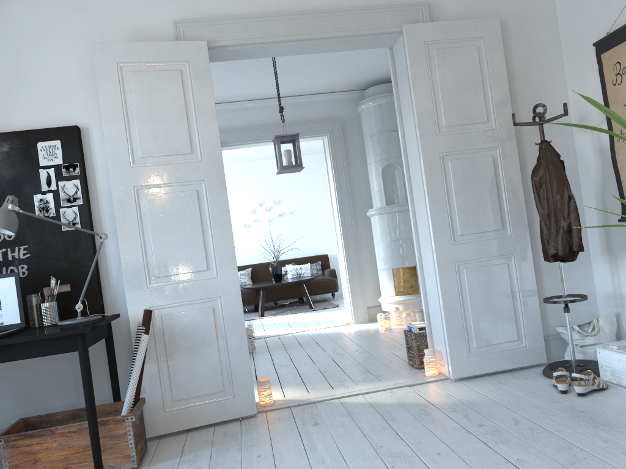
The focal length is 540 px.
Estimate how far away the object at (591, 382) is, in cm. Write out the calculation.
Edges: (574, 388), (605, 381)
True span ≈ 17.8 cm
Apparent span = sqrt((605 - 574)^2 + (388 - 381)^2) = 32 px
Depth = focal length * true span / apparent span = 540 * 17.8 / 32 = 300.4 cm
